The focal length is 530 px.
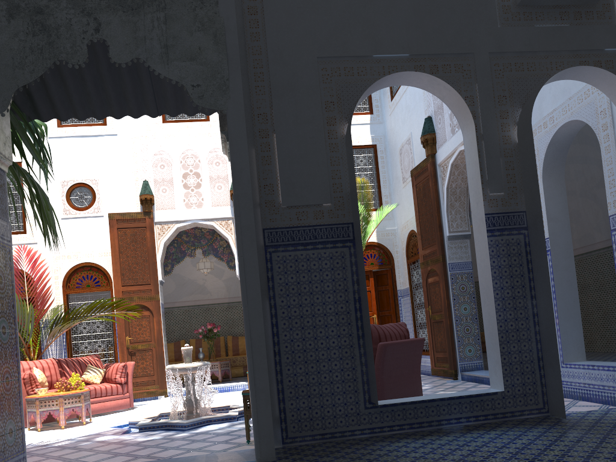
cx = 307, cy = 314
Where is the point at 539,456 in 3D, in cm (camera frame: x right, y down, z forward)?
(87, 54, 199)

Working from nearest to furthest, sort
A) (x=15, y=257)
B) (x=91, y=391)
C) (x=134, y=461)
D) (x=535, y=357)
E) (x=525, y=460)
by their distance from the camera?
1. (x=525, y=460)
2. (x=535, y=357)
3. (x=134, y=461)
4. (x=91, y=391)
5. (x=15, y=257)

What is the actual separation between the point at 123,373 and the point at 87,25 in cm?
431

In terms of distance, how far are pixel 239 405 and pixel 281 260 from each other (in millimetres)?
3055

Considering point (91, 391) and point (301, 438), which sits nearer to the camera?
point (301, 438)

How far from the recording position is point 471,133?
9.00 ft

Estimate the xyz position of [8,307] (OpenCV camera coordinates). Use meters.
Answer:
(-1.39, -0.03, 2.45)

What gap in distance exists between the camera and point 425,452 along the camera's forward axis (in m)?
2.24

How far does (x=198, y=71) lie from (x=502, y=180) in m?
1.66

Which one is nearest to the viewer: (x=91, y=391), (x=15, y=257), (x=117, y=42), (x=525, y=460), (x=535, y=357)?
(x=525, y=460)

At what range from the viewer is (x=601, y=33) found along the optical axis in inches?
117

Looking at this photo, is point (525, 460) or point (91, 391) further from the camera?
point (91, 391)

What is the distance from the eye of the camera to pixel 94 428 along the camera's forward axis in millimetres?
4740

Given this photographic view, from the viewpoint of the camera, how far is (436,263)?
592 centimetres

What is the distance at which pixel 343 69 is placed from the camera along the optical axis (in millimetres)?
2788

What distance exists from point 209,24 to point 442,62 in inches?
49.6

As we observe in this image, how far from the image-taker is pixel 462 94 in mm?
2861

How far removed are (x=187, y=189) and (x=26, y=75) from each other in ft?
16.4

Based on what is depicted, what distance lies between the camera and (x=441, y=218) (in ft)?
19.2

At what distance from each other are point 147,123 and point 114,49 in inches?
207

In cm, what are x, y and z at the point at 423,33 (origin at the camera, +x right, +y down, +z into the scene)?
(62, -152, 285)

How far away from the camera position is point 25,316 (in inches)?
231

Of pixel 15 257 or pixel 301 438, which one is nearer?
pixel 301 438
